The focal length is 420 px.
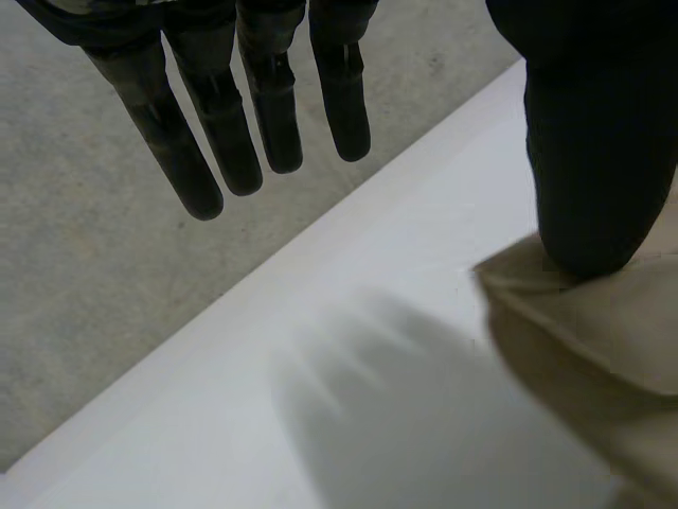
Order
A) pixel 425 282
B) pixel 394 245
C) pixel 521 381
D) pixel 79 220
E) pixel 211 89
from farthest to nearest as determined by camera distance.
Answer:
pixel 79 220 → pixel 394 245 → pixel 425 282 → pixel 521 381 → pixel 211 89

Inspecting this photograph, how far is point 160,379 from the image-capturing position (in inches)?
15.95

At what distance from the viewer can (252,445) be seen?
22.3cm

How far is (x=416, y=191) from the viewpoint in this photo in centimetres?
42.0

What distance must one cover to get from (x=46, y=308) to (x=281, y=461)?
1.351 ft

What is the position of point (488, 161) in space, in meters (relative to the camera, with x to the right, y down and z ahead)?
(0.134, -0.087, 0.373)

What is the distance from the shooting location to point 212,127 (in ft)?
0.448

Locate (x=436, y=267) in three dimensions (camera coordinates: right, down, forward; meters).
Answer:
(0.063, 0.006, 0.269)

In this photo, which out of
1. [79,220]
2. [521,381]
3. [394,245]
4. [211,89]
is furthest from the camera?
[79,220]

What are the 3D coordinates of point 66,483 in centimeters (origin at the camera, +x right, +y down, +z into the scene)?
(-21.9, 18.0, 32.9)

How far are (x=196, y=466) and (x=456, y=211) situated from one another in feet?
0.819

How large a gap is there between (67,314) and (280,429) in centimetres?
38.5

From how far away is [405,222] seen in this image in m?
0.368

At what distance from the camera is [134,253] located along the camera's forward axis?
49.5cm

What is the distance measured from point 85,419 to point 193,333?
14.3 cm

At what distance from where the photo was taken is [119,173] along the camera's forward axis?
477 millimetres

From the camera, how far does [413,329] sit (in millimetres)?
228

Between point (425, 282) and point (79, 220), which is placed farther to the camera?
point (79, 220)

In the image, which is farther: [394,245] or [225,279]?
[225,279]

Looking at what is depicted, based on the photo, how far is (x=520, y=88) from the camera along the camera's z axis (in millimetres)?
521

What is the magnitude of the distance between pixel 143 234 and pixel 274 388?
32.3cm

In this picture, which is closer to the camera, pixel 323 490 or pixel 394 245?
pixel 323 490

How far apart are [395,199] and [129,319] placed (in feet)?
1.146
